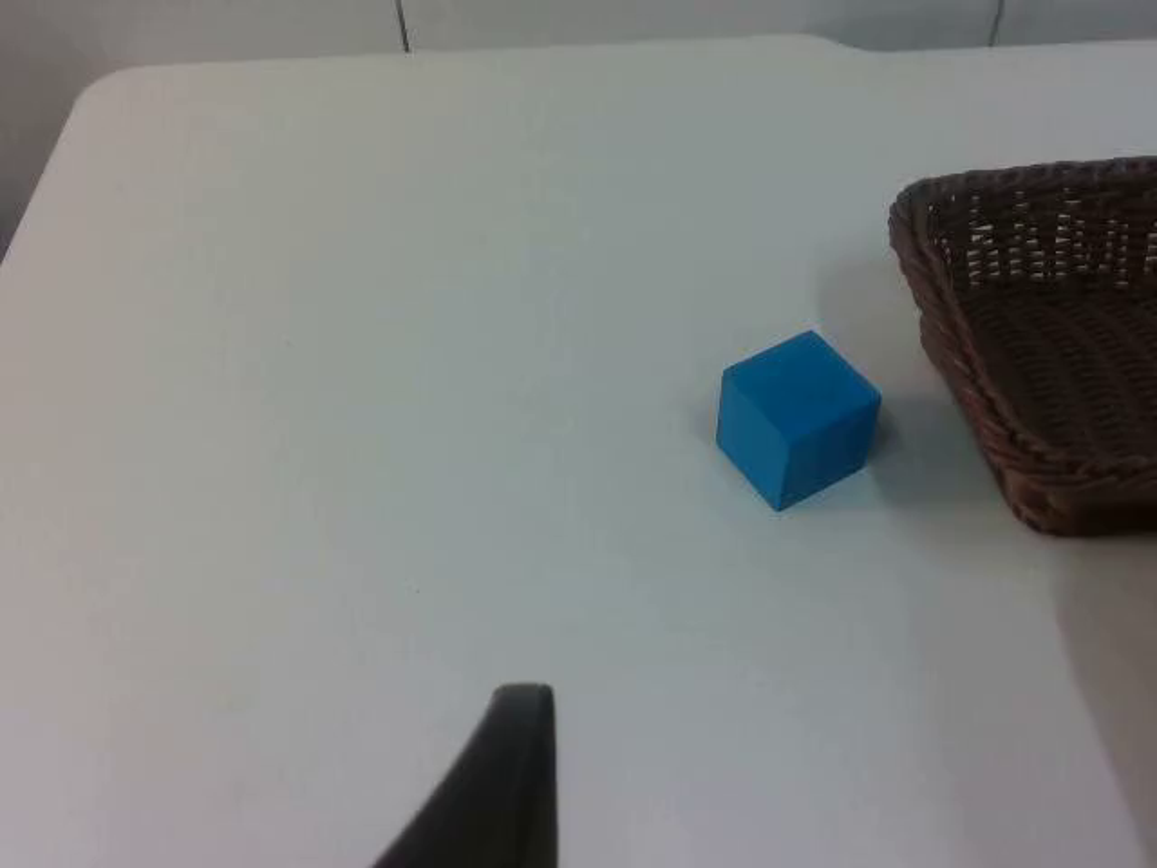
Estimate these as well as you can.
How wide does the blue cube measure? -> approx. 7.0 centimeters
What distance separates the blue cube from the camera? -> approx. 46.2 centimeters
